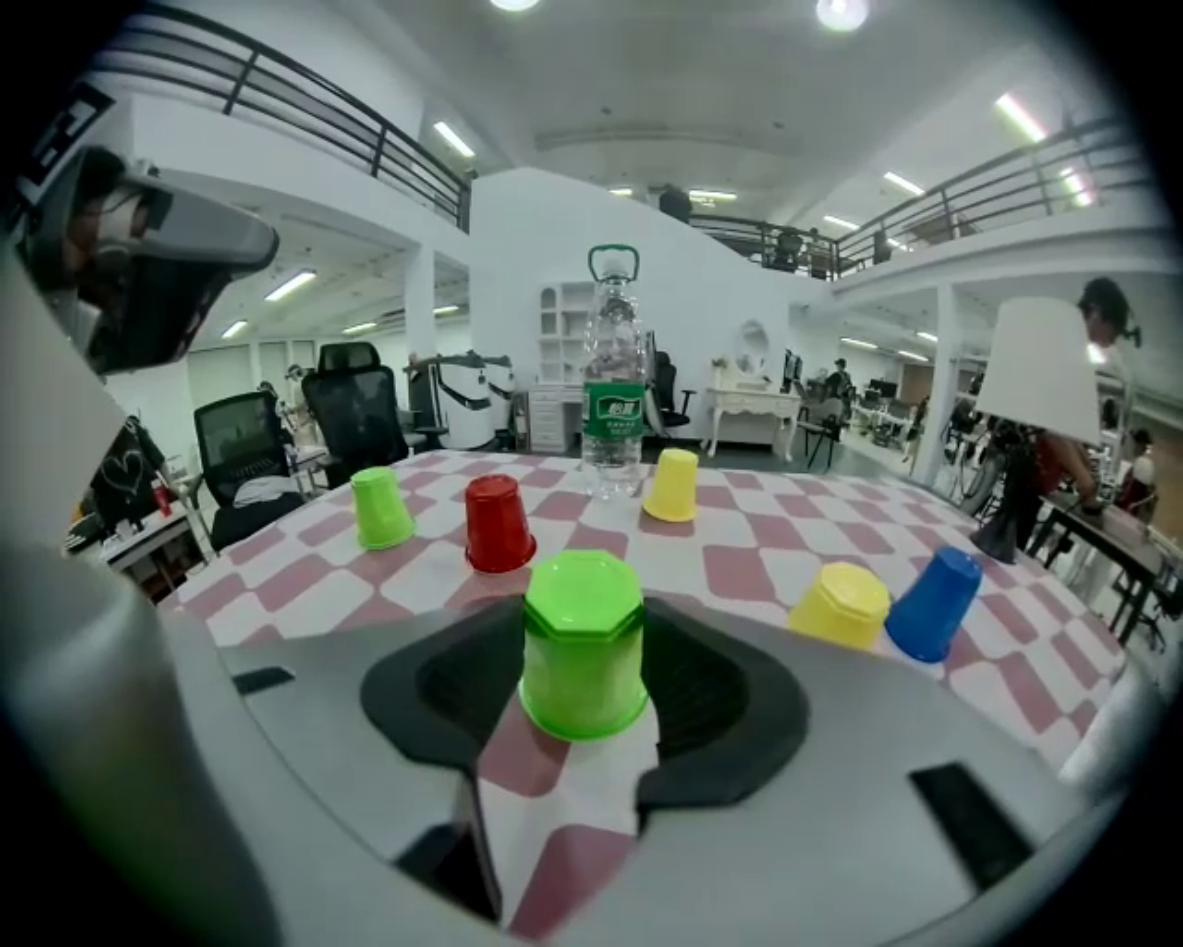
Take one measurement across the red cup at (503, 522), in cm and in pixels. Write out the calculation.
Physical span ≈ 5.6 cm
Edge pixels: (467, 524), (528, 522)
Apparent span = √((528 − 467)² + (524 − 522)²) = 61 px
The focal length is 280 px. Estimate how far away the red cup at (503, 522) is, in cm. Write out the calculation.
Distance from the camera = focal length × physical span / apparent span = 280 × 5.6 / 61 = 25.7 cm
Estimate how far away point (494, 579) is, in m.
0.242
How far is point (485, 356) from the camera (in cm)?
335.6
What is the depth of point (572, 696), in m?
0.101
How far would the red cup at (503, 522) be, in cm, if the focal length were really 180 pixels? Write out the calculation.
Distance from the camera = focal length × physical span / apparent span = 180 × 5.6 / 61 = 16.5 cm
